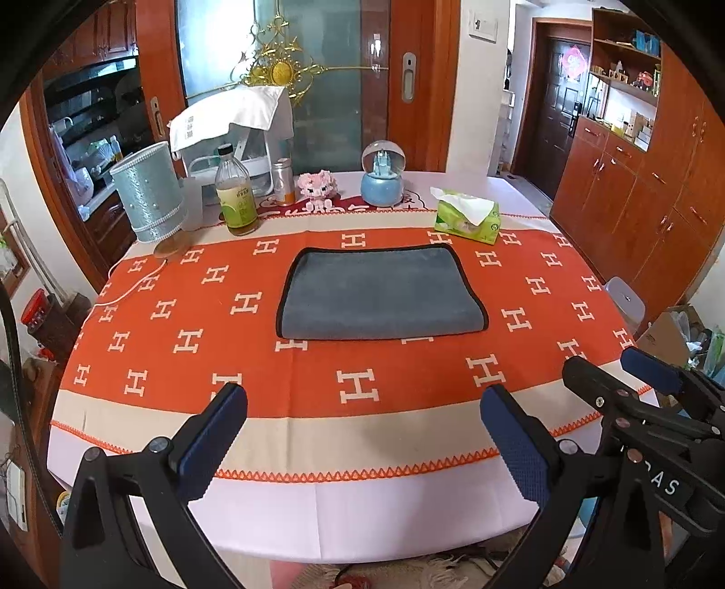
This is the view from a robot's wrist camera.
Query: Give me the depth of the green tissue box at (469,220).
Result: About 47.5 cm.
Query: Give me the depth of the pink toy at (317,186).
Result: About 58.2 cm.
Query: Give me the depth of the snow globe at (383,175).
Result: About 57.6 cm.
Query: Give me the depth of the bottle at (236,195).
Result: About 47.9 cm.
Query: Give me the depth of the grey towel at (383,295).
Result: About 42.2 cm.
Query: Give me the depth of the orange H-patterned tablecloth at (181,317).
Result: About 40.5 cm.
